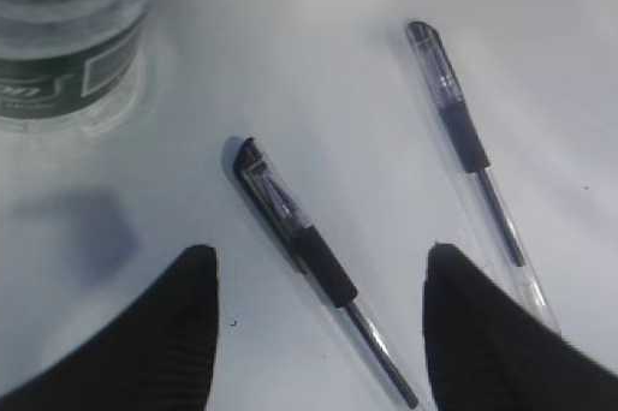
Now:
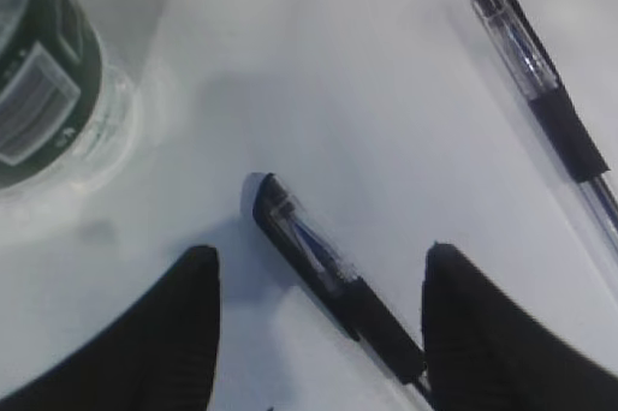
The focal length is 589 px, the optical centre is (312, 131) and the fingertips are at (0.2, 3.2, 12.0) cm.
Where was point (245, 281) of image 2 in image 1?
[221, 221]
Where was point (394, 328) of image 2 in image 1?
[334, 265]
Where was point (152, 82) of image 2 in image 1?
[154, 52]
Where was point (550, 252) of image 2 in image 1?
[445, 223]
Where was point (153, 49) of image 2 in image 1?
[158, 26]
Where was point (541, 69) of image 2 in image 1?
[451, 86]
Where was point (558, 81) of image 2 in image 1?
[461, 96]
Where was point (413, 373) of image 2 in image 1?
[345, 300]
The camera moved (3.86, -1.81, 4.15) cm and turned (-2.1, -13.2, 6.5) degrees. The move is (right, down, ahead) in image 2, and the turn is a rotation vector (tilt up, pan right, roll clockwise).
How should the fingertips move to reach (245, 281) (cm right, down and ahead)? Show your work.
Match in image 1: (221, 221)
Lens distortion: small
With the camera's turn undone = (221, 221) rotated by (2.1, 13.2, -6.5) degrees = (367, 200)
Parallax in x = 367 - 245 = 122 px
Pixels from centre = 367 - 312 = 55 px
Depth = (focal length * move right - pixels from centre * move ahead) / parallax = (589 * 3.86 - 55 * 4.15) / 122 = (2273.54 - 228.25) / 122 = 2045.29 / 122 = 16.8 cm
Right of the camera = (x - centre x) * depth / focal length = (245 - 312) * 16.8 / 589 = -1.9 cm
Down from the camera = (y - centre y) * depth / focal length = (281 - 131) * 16.8 / 589 = 4.3 cm
Offset = (right, down, depth) - fingertips = (-1.9, 4.3, 16.8) - (0.2, 3.2, 12.0) = (-2.1, 1.1, 4.8) cm
Between the fingers? no
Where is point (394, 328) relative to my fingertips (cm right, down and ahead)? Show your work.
Match in image 1: (334, 265)
Lens distortion: small
With the camera's turn undone = (334, 265) rotated by (2.1, 13.2, -6.5) degrees = (487, 236)
Parallax in x = 487 - 394 = 93 px
Pixels from centre = 487 - 312 = 175 px
Depth = (focal length * move right - pixels from centre * move ahead) / parallax = (589 * 3.86 - 175 * 4.15) / 93 = (2273.54 - 726.25) / 93 = 1547.29 / 93 = 16.6 cm
Right of the camera = (x - centre x) * depth / focal length = (394 - 312) * 16.6 / 589 = 2.3 cm
Down from the camera = (y - centre y) * depth / focal length = (328 - 131) * 16.6 / 589 = 5.6 cm
Offset = (right, down, depth) - fingertips = (2.3, 5.6, 16.6) - (0.2, 3.2, 12.0) = (2.1, 2.4, 4.6) cm
Between the fingers? no
